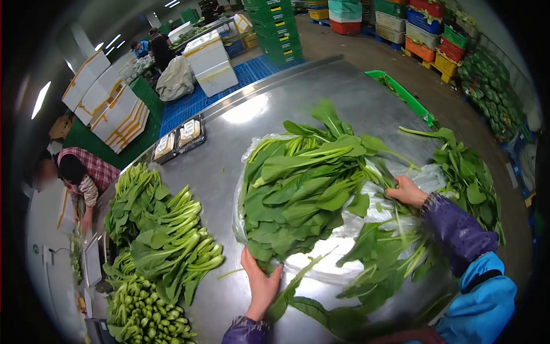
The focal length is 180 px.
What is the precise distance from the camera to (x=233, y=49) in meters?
2.403

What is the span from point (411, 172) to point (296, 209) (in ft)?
1.277

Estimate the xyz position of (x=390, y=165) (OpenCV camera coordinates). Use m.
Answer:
(0.336, -0.030, 0.467)

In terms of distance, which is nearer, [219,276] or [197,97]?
[219,276]

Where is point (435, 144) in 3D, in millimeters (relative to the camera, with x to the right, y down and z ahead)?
(562, -113, 452)

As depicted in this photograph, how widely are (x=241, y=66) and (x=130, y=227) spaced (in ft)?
8.014

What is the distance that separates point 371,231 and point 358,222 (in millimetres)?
58

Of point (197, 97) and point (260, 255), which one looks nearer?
point (260, 255)

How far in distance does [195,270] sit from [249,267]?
20.5 cm

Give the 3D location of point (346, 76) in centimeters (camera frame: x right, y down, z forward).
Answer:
(28.5, -42.9, 64.2)

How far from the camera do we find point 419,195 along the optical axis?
308 millimetres

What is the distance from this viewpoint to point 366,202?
0.978 ft

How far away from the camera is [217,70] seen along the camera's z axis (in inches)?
64.42

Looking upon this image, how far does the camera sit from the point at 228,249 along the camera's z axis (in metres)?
0.454

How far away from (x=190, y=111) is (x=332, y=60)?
1753mm

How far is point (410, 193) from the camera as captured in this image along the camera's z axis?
327 millimetres

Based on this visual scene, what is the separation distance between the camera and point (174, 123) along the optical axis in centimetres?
180.8

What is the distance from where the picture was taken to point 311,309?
12.85 inches

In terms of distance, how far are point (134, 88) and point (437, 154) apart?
271.1cm

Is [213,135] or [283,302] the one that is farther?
[213,135]

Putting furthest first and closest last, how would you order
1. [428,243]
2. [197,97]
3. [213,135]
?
[197,97] > [213,135] > [428,243]

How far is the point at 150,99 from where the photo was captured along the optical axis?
1.748 metres

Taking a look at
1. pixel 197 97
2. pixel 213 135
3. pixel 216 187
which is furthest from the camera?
pixel 197 97
